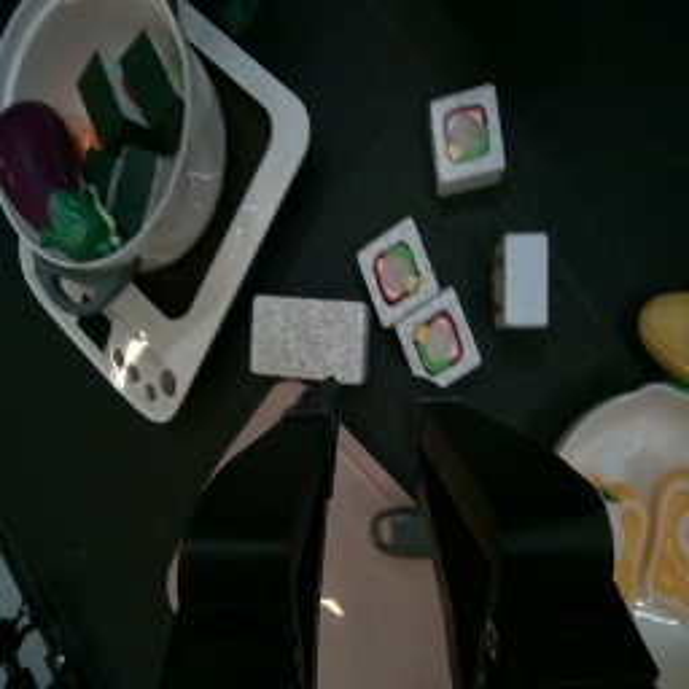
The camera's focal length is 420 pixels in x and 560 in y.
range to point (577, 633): 66 mm.
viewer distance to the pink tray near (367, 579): 262 mm.
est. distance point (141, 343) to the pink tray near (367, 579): 181 mm.
